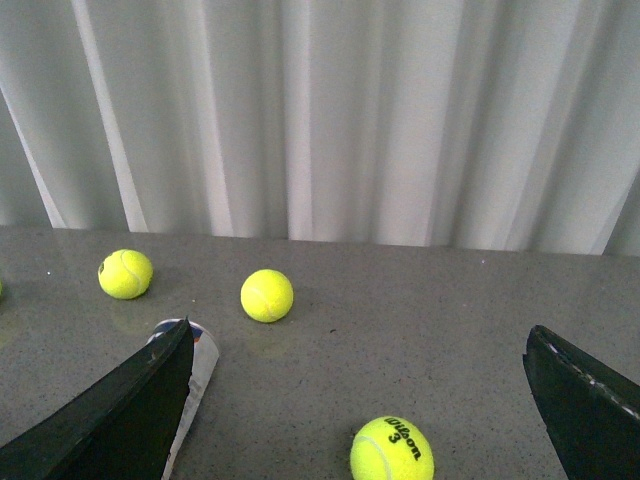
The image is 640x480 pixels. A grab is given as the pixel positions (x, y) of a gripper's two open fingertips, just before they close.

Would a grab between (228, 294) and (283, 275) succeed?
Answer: No

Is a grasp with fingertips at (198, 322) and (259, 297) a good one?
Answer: No

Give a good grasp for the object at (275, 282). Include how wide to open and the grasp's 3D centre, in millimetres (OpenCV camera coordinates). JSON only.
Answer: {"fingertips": [[238, 292], [296, 302]], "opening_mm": 82, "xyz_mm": [-70, 70, 526]}

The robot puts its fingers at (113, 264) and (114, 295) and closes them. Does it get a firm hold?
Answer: Yes

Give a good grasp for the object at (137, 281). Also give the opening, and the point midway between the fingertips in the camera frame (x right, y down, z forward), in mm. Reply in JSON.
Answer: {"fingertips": [[93, 279], [157, 272]], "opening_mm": 85, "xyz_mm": [-274, 44, 559]}

